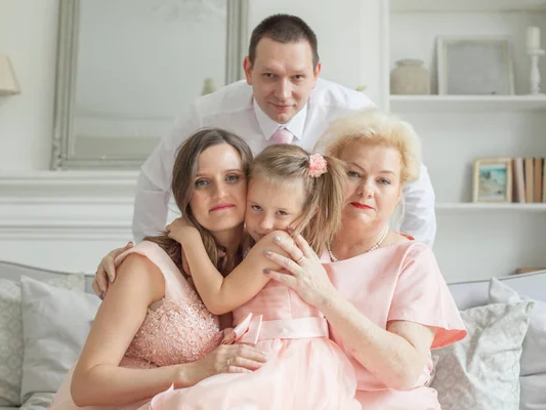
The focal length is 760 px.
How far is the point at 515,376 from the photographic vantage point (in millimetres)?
2454

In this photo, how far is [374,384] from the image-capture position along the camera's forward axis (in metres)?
1.66

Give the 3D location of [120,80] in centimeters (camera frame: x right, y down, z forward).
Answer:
(-84, -68, 413)

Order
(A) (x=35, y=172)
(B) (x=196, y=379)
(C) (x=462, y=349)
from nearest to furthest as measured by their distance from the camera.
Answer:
(B) (x=196, y=379)
(C) (x=462, y=349)
(A) (x=35, y=172)

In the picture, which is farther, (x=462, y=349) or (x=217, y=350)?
(x=462, y=349)

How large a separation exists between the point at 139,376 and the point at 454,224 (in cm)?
313

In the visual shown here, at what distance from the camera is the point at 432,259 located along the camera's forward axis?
1.77 m

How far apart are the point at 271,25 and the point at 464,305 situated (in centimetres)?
119

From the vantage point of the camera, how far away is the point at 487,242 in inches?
171

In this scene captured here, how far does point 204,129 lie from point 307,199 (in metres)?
0.31

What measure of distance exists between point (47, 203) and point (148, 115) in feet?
2.35

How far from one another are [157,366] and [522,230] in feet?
10.4

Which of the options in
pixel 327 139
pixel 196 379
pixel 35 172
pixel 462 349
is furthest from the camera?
pixel 35 172

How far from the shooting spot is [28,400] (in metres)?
2.59

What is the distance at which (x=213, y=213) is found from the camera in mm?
1674

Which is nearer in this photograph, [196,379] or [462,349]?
[196,379]

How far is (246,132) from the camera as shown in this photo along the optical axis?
259 cm

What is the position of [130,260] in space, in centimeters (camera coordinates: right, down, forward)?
(-31, 12, 165)

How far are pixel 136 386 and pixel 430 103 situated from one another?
305cm

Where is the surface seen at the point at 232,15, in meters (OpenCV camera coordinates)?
(-0.22, -1.02, 4.10)

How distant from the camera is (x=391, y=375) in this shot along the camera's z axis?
1.59 meters

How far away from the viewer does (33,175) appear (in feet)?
12.8

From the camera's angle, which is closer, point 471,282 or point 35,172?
point 471,282
